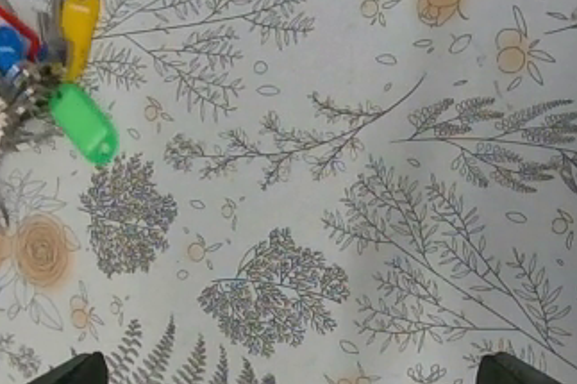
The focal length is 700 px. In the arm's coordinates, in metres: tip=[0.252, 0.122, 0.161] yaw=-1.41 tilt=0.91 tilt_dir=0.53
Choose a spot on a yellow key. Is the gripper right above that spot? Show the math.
Yellow key: pixel (83, 2)
Where the gripper would land: (454, 306)
Error right in the image ≈ -0.183 m
Error up in the image ≈ 0.146 m
Image right, in the arm's axes = (cos(yaw), sin(yaw)) = (cos(-1.41), sin(-1.41)) = (0.160, -0.987)
Image up, in the arm's axes = (-sin(yaw), cos(yaw)) = (0.987, 0.160)
Move = error right * image right + error up * image up = -0.183 * (0.160, -0.987) + 0.146 * (0.987, 0.160) = (0.115, 0.204) m
New position = tip + move = (0.252, 0.122) + (0.115, 0.204) = (0.367, 0.326) m
Distance to move = sqrt(0.115^2 + 0.204^2) = 0.234 m
Lined up (within 0.02 m)? 0.234 >= 0.02, so no
